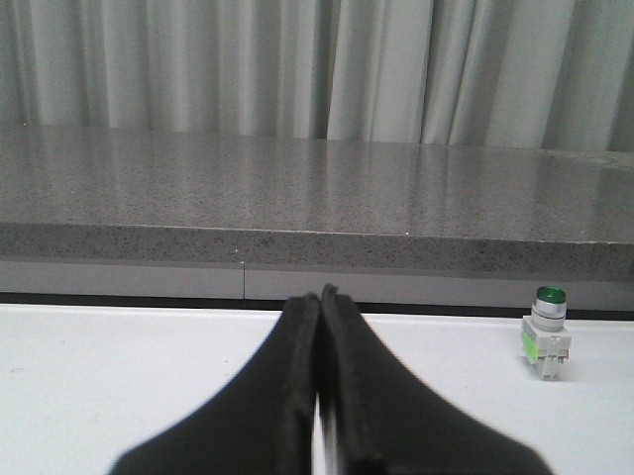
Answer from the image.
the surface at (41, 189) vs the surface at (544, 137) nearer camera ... surface at (41, 189)
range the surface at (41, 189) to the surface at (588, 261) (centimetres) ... 65.9
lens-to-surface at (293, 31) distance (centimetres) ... 106.8
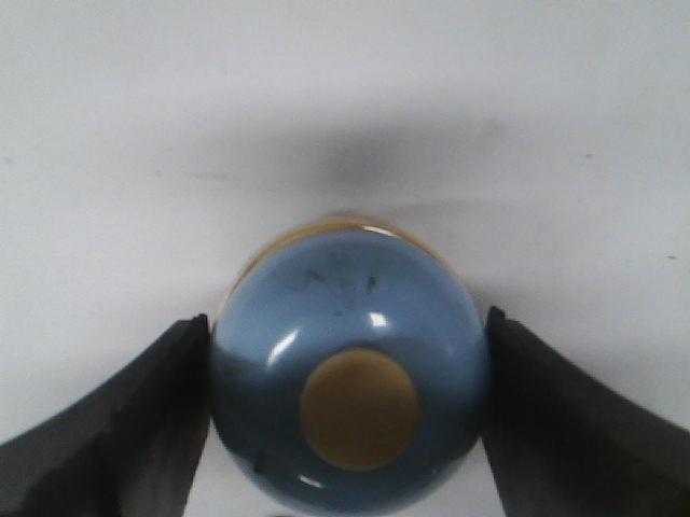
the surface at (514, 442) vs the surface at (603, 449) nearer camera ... surface at (603, 449)
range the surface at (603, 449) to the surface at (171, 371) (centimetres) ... 6.9
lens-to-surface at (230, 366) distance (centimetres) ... 9.5
